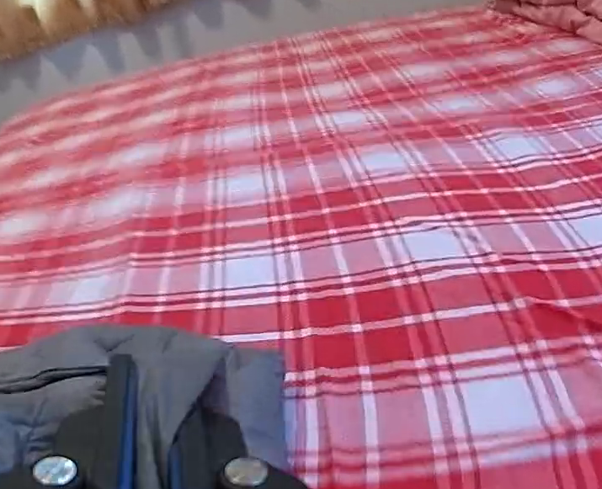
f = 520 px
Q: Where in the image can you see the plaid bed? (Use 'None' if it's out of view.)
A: <453, 257>
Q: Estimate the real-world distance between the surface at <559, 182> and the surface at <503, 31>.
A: Looks like 0.636 m.
